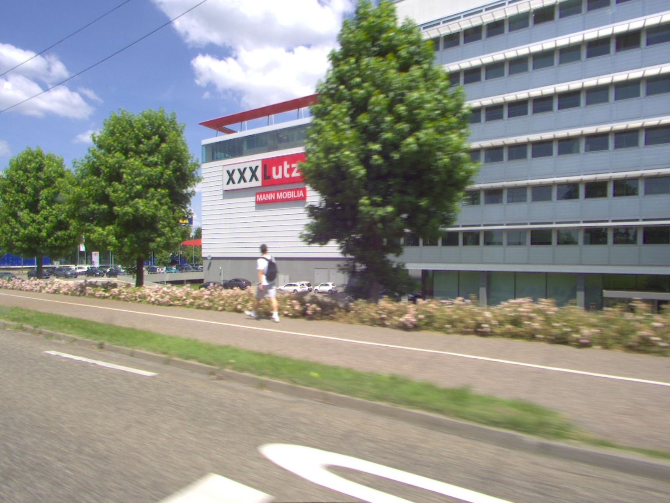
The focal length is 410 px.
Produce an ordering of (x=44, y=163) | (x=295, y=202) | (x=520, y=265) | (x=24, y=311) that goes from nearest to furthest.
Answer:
(x=24, y=311), (x=44, y=163), (x=520, y=265), (x=295, y=202)

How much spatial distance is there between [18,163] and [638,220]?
41211 millimetres

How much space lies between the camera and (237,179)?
237 ft

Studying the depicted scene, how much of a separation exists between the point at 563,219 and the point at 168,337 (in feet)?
110

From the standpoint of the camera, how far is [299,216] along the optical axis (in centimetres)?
6624

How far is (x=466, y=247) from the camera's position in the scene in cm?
3674

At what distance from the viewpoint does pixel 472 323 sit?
774 cm

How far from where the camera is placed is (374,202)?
9.07 m

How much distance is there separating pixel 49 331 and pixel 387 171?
7.85 meters

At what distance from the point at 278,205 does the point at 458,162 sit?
60778 mm

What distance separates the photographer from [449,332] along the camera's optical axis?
7947 mm

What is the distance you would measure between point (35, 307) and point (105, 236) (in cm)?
368

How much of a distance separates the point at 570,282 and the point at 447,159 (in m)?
31.3

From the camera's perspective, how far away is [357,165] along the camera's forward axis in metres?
8.43

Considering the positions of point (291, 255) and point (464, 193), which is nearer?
point (464, 193)

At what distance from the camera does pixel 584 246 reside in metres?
32.4

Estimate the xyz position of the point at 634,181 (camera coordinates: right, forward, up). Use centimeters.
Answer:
(2162, 3098, 488)

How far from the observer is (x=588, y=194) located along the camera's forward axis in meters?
32.3

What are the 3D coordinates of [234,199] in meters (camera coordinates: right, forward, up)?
(-18.09, 73.32, 9.03)

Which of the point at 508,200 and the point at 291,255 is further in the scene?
the point at 291,255

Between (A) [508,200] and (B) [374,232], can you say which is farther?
(A) [508,200]

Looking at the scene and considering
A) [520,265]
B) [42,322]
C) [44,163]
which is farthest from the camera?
[520,265]

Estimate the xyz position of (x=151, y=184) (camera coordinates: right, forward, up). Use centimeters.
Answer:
(-749, 1645, 263)
